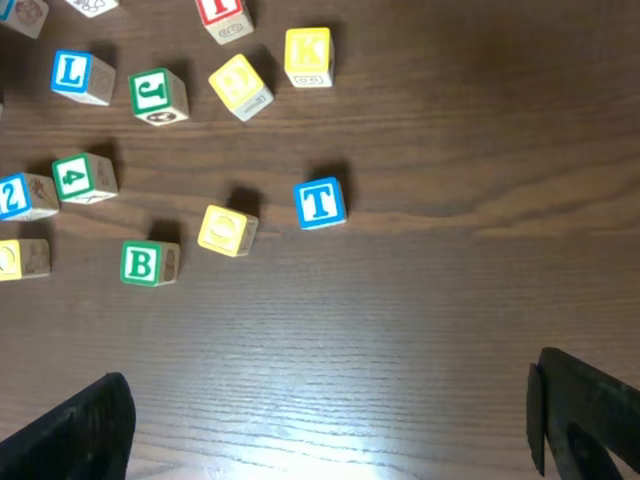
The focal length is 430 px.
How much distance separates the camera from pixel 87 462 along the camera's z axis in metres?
0.082

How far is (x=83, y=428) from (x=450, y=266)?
267 millimetres

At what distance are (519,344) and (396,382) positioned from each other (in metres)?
0.090

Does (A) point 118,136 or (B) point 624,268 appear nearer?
(B) point 624,268

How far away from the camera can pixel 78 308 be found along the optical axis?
350mm

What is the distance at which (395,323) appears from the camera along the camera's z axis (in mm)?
314

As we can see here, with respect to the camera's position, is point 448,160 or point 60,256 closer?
point 448,160

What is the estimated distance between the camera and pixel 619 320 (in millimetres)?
292

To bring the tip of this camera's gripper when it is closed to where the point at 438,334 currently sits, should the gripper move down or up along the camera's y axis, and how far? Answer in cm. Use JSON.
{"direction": "down", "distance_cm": 3.3}

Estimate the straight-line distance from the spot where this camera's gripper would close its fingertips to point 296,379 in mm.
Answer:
241

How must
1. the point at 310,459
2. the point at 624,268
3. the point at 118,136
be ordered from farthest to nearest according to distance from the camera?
the point at 118,136, the point at 310,459, the point at 624,268

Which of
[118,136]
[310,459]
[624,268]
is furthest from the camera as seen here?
[118,136]

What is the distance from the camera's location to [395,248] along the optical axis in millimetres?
314

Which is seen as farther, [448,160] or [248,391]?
[248,391]

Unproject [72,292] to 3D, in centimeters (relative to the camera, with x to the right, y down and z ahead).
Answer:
(-20.2, 4.3, 35.1)

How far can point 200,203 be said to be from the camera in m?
0.335

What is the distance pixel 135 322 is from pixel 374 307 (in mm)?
189

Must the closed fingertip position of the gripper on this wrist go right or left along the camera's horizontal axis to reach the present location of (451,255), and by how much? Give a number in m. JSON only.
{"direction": "right", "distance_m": 0.094}

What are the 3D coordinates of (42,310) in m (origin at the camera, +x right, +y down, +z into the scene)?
(-0.230, 0.058, 0.355)

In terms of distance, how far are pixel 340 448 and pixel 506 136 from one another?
25.5 cm

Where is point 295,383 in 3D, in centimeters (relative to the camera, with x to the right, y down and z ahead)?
(-1.8, 10.7, 32.5)

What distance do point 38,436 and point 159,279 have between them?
25.1 centimetres

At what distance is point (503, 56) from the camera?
0.302 metres

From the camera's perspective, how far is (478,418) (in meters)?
0.306

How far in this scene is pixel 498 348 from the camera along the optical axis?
0.996 ft

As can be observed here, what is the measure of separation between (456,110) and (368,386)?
20.9 cm

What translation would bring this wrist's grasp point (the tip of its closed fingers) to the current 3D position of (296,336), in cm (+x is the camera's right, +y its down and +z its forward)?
(-1.7, 3.8, 22.9)
